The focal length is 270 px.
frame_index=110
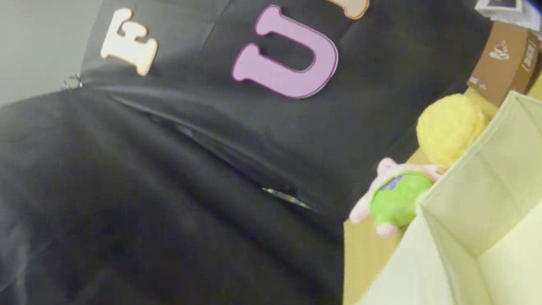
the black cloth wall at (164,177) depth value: 77.7cm
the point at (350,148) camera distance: 91.0cm
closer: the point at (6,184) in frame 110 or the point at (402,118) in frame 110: the point at (6,184) in frame 110
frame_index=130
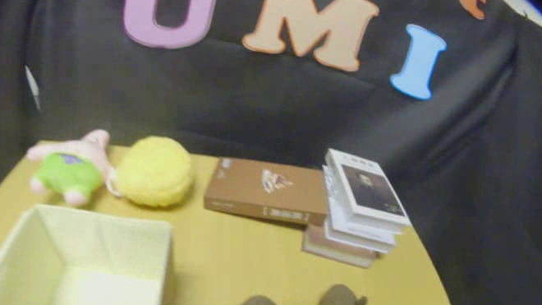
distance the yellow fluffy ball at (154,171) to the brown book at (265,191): 24.3cm
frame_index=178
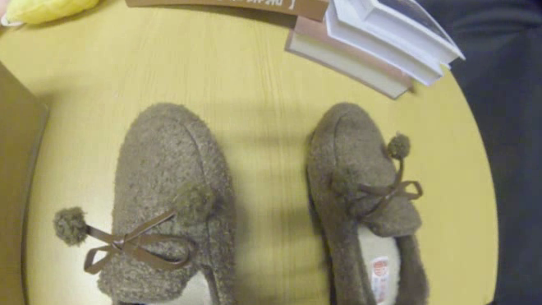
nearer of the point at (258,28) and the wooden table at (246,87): the wooden table at (246,87)
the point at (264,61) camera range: 30.5cm
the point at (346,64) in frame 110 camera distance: 80.4cm
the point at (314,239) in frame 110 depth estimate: 86.8cm
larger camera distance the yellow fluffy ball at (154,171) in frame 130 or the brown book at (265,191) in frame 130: the brown book
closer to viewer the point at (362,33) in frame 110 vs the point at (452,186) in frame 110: the point at (452,186) in frame 110
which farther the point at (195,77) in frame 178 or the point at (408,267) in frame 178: the point at (195,77) in frame 178
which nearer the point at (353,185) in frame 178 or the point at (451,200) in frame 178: the point at (353,185) in frame 178
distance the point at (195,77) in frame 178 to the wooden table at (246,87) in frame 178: 5.4cm
